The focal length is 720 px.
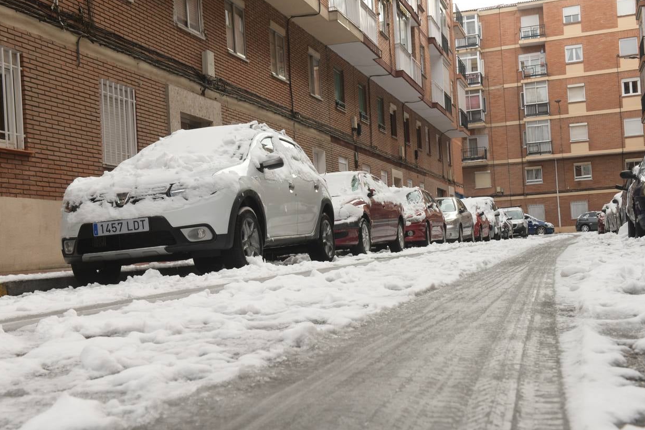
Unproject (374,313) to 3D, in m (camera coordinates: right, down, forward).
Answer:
(0.30, 0.56, 4.06)

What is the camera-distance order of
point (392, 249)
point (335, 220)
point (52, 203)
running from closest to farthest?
1. point (52, 203)
2. point (335, 220)
3. point (392, 249)

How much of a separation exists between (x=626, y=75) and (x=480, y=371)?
192 feet

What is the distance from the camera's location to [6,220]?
916cm

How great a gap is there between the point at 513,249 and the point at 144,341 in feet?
34.5

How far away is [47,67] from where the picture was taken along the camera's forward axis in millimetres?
10452

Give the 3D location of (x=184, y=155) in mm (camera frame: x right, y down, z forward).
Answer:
(-1548, -667, 8071)

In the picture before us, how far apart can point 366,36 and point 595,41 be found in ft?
130

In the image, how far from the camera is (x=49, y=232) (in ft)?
32.5

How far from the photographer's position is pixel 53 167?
406 inches

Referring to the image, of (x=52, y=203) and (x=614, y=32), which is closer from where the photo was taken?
(x=52, y=203)

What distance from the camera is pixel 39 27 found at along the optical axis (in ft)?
33.9

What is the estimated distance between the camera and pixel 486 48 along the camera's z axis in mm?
59953

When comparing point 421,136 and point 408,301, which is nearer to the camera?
point 408,301

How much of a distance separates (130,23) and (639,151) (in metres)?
50.0

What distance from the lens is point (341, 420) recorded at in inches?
74.8

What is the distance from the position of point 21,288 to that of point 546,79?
2166 inches

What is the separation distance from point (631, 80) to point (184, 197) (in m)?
55.1

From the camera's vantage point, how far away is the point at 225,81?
613 inches

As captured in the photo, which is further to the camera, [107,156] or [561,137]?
[561,137]

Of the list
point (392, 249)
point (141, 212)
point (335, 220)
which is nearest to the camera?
point (141, 212)

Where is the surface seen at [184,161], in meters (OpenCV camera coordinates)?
(-1.53, -0.59, 7.95)

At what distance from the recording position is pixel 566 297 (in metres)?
4.55
